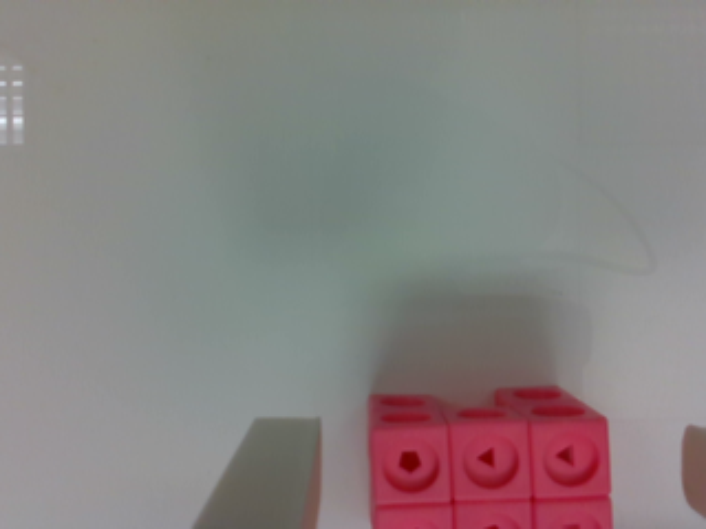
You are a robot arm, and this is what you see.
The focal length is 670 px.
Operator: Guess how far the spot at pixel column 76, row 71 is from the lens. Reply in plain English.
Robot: The depth of the spot at pixel column 76, row 71 is 201mm.
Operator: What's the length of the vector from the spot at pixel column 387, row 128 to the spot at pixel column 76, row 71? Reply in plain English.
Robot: The direct distance between the spot at pixel column 387, row 128 and the spot at pixel column 76, row 71 works out to 93mm.
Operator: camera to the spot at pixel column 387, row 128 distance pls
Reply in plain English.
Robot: The depth of the spot at pixel column 387, row 128 is 201mm.
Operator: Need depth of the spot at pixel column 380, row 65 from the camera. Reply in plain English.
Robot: The spot at pixel column 380, row 65 lies at roughly 201mm from the camera.
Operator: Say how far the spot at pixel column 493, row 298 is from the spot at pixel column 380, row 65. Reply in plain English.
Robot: The distance separating the spot at pixel column 493, row 298 and the spot at pixel column 380, row 65 is roughly 77mm.
